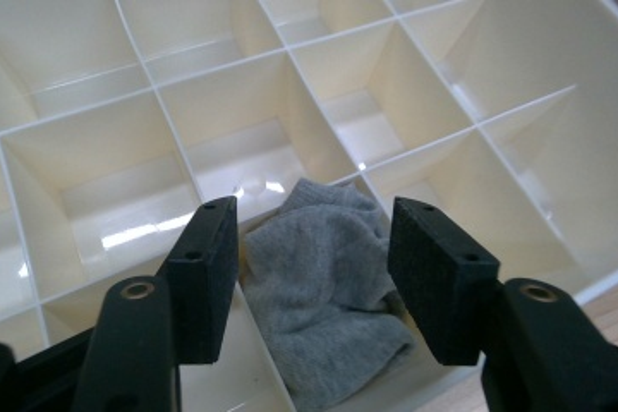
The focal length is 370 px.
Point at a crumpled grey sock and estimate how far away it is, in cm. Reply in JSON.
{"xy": [328, 284], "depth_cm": 12.3}
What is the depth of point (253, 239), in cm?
13.0
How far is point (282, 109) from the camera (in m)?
0.19
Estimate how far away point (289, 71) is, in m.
0.16
